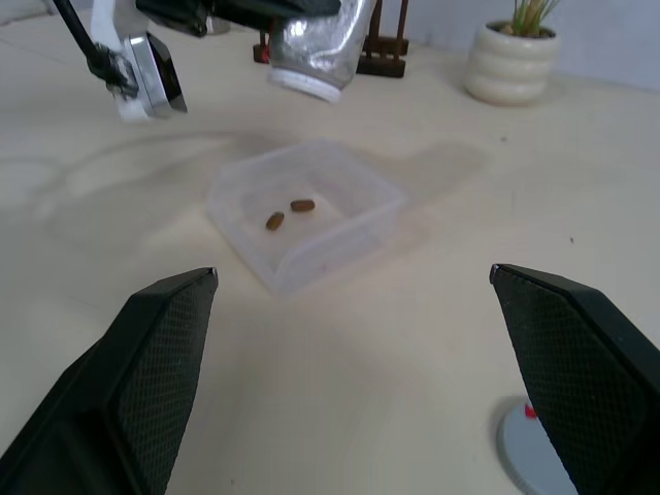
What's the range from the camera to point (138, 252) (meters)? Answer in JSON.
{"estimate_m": 0.279}
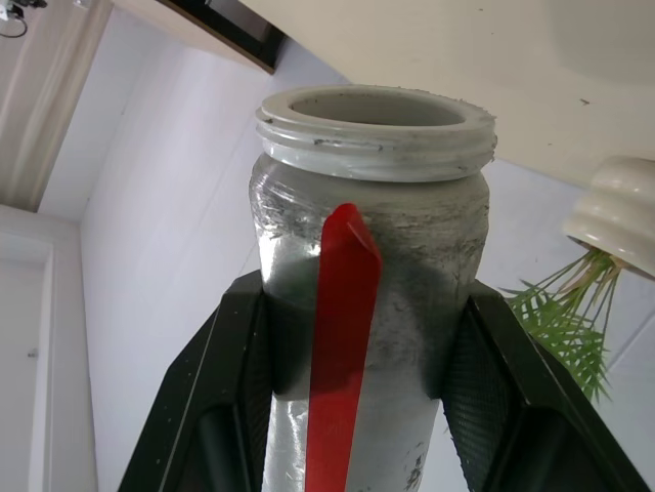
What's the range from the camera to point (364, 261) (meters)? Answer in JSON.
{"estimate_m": 0.062}
